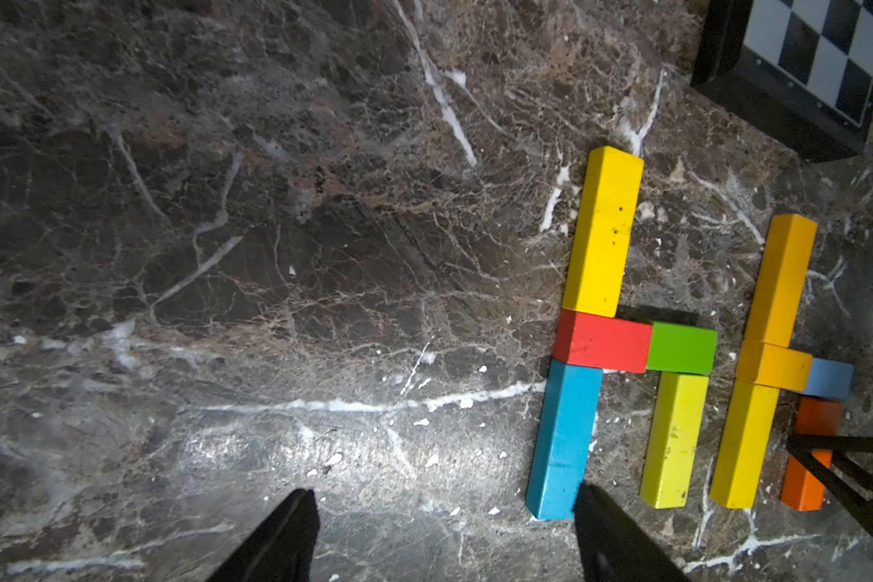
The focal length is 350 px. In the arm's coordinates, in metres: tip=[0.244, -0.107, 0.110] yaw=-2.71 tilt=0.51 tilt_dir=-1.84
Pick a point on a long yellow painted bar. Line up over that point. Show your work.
Long yellow painted bar: pixel (753, 400)
Spot straight below the gripper: (380, 389)
Error right in the picture: about 0.273 m
Error up in the picture: about -0.033 m
Picture right, in the arm's axes = (cos(yaw), sin(yaw)) = (cos(-2.71), sin(-2.71)) = (-0.908, -0.418)
Picture up, in the arm's axes = (-sin(yaw), cos(yaw)) = (0.418, -0.908)
Move = error right * picture right + error up * picture up = 0.273 * (-0.908, -0.418) + (-0.033) * (0.418, -0.908) = (-0.262, -0.084) m
Goal = tip + move = (0.244, -0.107) + (-0.262, -0.084) = (-0.018, -0.191) m
Distance to move = sqrt((-0.262)^2 + (-0.084)^2) = 0.275 m
Lined up before moving (within 0.02 m)? 0.275 >= 0.02, so no
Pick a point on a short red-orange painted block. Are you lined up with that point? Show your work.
Short red-orange painted block: pixel (596, 341)
Spot straight below the gripper: (380, 389)
Error right in the picture: about 0.126 m
Error up in the picture: about 0.018 m
Picture right, in the arm's axes = (cos(yaw), sin(yaw)) = (cos(-2.71), sin(-2.71)) = (-0.908, -0.418)
Picture up, in the arm's axes = (-sin(yaw), cos(yaw)) = (0.418, -0.908)
Move = error right * picture right + error up * picture up = 0.126 * (-0.908, -0.418) + 0.018 * (0.418, -0.908) = (-0.107, -0.069) m
Goal = tip + move = (0.244, -0.107) + (-0.107, -0.069) = (0.137, -0.176) m
Distance to move = sqrt((-0.107)^2 + (-0.069)^2) = 0.127 m
Lined up (within 0.02 m)? 0.127 >= 0.02, so no
